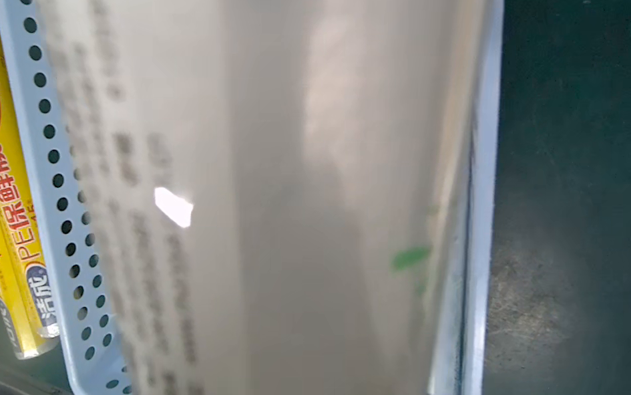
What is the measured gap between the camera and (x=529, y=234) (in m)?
0.258

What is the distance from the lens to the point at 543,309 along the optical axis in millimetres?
268

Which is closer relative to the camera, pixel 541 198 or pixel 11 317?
pixel 541 198

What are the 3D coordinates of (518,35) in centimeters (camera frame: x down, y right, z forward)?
(-7.6, 10.0, 23.1)

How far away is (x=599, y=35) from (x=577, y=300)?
12.8 cm

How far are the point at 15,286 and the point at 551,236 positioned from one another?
408 millimetres

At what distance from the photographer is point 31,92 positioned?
0.800 ft

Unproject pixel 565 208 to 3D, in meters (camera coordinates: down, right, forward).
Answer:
(0.004, 0.128, 0.249)

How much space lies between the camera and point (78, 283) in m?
0.292

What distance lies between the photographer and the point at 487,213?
7.15 inches

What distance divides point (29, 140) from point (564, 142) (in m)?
0.293

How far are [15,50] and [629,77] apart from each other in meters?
0.315

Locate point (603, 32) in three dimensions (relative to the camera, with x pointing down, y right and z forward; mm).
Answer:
(-73, 133, 221)

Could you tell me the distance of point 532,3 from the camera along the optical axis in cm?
22.6

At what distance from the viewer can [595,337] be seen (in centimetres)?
26.4

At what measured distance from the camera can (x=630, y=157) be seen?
0.233 m

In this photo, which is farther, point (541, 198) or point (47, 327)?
point (47, 327)

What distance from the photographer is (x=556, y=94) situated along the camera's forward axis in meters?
0.234

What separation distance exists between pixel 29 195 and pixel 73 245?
0.303ft
